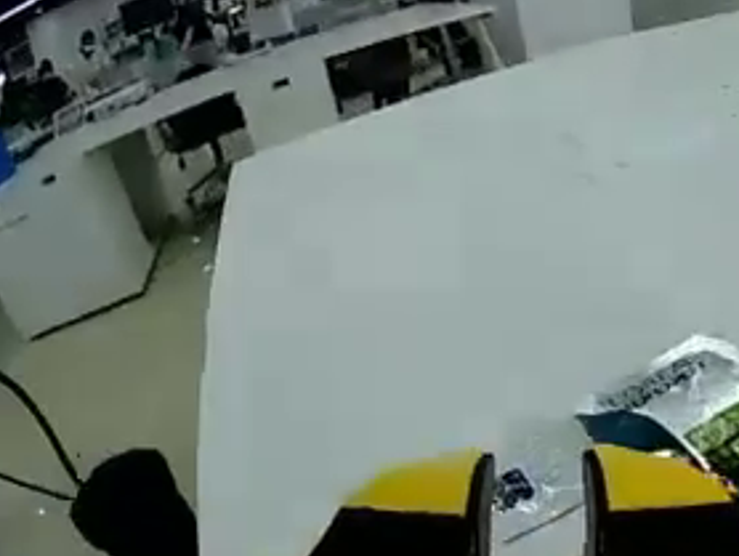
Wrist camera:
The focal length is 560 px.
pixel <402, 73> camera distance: 300.4 centimetres.
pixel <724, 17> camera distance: 101.2 centimetres.
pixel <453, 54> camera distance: 298.3 centimetres.
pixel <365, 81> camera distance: 296.8 centimetres.
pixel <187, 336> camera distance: 210.3 centimetres.
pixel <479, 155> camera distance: 71.9 centimetres.
